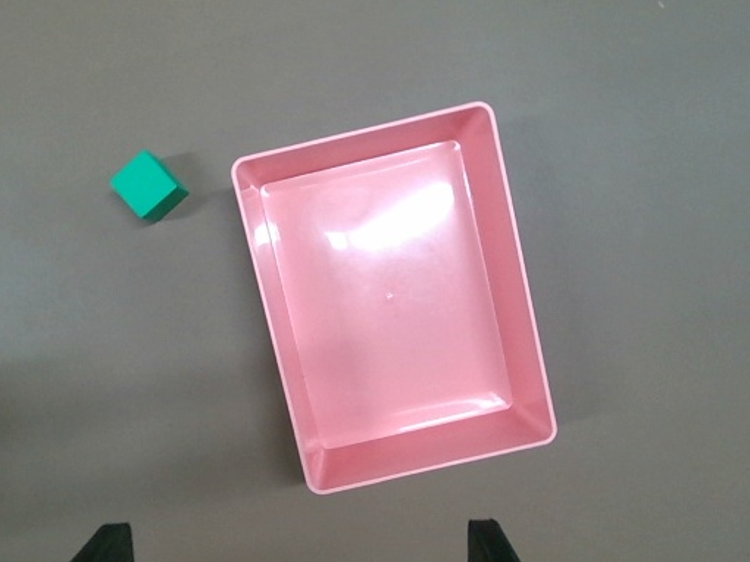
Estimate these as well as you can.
Work out how far left or right the tray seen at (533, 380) is from the claw. A rough figure will do. Tell me briefly. It comes to 21 centimeters to the right.
Give the along-axis distance from the fingertip plane to the tray. A rough figure will do. Tell me briefly. About 40 centimeters along the axis.
